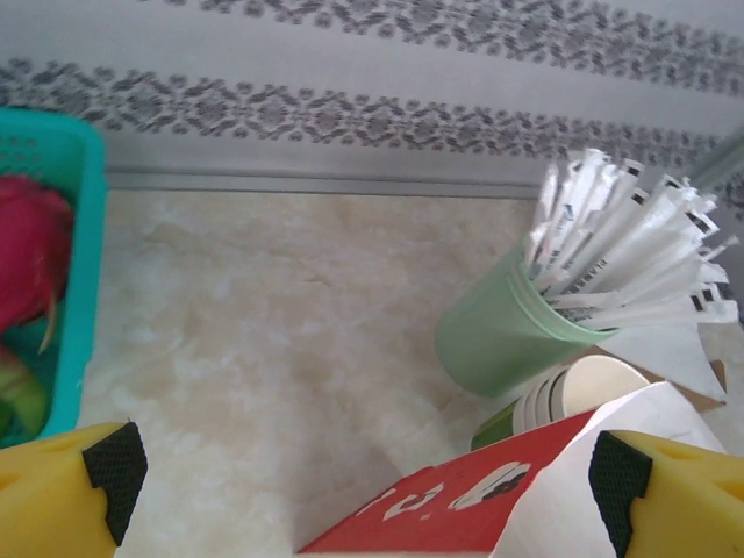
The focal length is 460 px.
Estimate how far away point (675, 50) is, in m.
0.518
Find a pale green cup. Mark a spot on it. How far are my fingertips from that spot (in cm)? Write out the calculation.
Where the fingertips would meet: pixel (368, 449), depth ≈ 9.4 cm
Pale green cup: pixel (502, 334), depth ≈ 37.7 cm
Forward = object depth - fingertip depth = 37.7 - 9.4 = 28.3 cm
Right of the fingertips ≈ 11.3 cm
Down from the fingertips ≈ 0.8 cm
Total distance = √(forward² + right² + down²) = √(28.3² + 11.3² + 0.8²) = 30.5 cm
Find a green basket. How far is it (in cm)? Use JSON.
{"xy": [50, 148], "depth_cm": 35.2}
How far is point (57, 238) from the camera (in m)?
0.328
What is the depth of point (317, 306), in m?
0.453
